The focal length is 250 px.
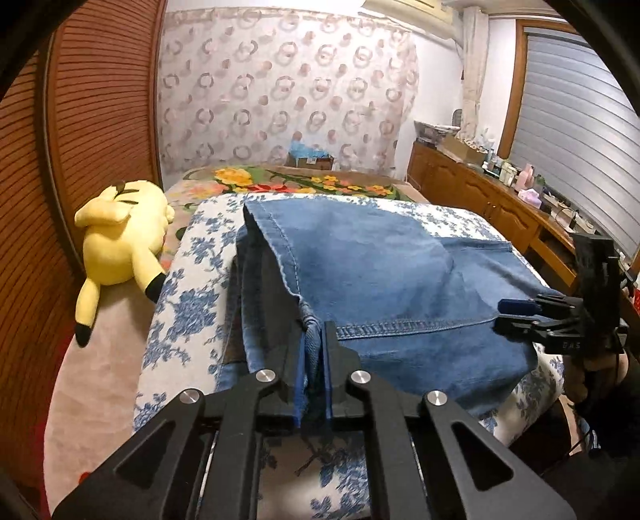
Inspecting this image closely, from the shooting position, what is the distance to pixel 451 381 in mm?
142

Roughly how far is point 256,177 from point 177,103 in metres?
1.136

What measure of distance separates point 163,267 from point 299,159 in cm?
144.5

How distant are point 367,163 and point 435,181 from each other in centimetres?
61.6

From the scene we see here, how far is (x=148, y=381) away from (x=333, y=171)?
1449 mm

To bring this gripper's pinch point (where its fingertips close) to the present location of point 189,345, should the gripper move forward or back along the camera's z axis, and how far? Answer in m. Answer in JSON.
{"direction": "forward", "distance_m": 0.056}

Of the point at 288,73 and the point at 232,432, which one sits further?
the point at 288,73

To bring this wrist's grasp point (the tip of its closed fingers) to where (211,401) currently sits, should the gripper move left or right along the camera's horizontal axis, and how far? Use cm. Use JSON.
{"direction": "left", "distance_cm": 3.3}

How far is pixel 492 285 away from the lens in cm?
29.5

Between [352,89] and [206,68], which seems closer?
[206,68]

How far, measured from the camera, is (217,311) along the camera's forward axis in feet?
0.722

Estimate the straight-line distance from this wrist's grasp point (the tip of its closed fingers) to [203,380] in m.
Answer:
0.106

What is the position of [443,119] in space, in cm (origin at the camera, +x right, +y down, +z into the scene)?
(125.0, -142.7, 181.0)

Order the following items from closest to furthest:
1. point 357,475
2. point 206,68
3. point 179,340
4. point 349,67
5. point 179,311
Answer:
point 357,475 → point 179,340 → point 179,311 → point 206,68 → point 349,67

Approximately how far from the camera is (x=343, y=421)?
0.062m

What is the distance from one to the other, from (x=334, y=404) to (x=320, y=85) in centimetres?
205.3

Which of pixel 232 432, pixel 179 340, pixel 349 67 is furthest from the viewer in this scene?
pixel 349 67

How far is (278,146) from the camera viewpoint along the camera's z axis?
1.794 m

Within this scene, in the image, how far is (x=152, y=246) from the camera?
18.16 inches

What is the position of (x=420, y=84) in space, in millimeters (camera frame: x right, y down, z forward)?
(945, -1627, 1573)

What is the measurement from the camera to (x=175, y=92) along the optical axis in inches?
51.32

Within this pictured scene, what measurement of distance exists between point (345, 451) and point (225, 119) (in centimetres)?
203.7

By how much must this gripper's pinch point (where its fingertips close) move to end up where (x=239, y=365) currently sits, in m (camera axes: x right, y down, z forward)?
(-0.055, 0.037, 0.038)

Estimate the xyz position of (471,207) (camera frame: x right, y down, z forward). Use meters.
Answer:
(1.085, -0.422, 1.404)

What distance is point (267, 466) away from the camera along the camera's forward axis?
0.403 ft

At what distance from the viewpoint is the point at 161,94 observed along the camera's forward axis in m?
1.280

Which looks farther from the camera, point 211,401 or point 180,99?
point 180,99
